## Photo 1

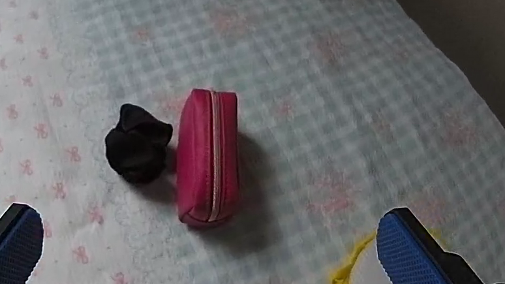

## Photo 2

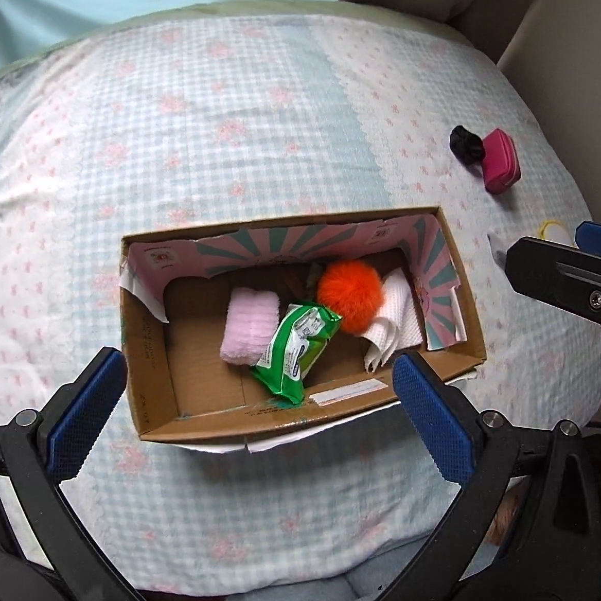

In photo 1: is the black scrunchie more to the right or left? left
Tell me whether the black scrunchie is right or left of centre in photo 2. right
